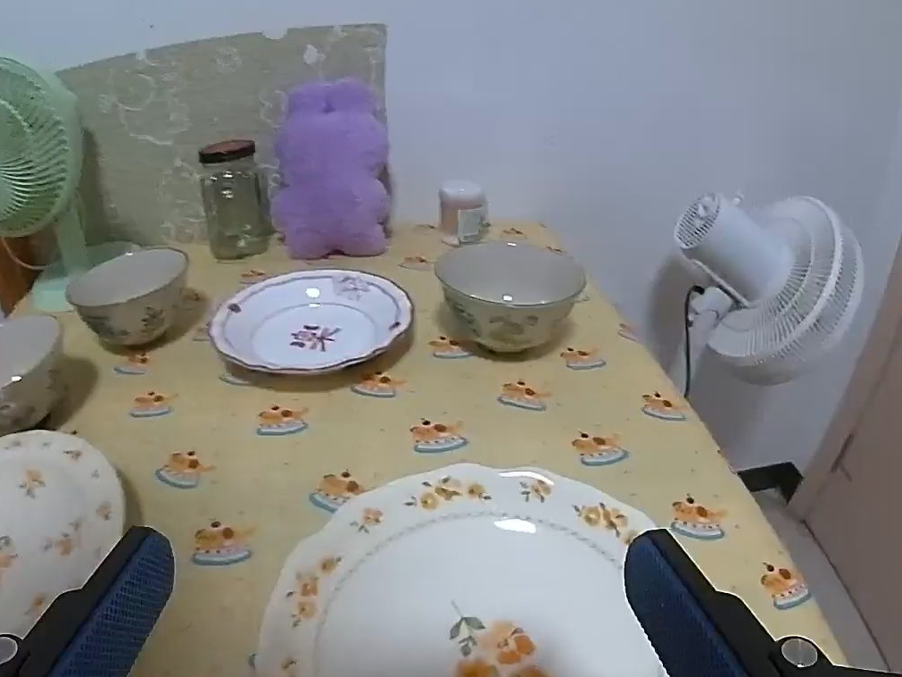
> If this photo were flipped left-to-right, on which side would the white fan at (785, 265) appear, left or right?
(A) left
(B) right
A
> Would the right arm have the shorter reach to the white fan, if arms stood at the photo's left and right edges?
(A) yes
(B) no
A
